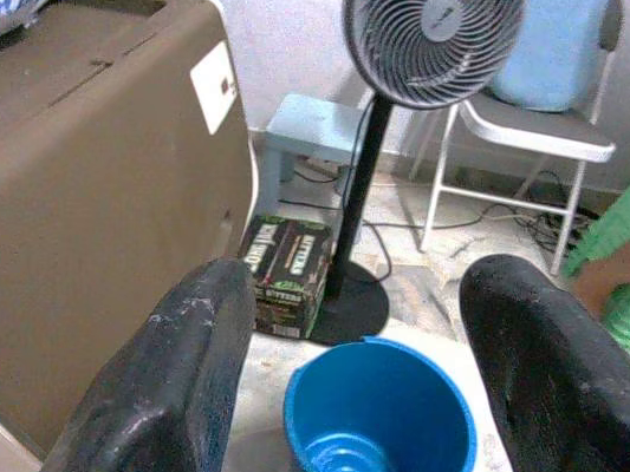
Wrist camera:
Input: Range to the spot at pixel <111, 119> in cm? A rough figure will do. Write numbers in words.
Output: twenty-five centimetres
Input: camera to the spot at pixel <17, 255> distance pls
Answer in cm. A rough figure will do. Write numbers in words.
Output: nineteen centimetres
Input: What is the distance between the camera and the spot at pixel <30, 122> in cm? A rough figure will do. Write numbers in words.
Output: twenty-two centimetres
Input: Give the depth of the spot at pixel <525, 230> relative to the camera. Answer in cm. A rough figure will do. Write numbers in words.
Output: one hundred fifty-six centimetres
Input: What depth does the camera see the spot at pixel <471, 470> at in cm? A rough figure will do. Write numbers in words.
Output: sixty-three centimetres
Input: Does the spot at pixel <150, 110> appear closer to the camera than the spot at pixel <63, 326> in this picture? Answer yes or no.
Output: no
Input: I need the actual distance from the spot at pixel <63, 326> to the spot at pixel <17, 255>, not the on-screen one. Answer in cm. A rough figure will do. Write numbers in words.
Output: four centimetres
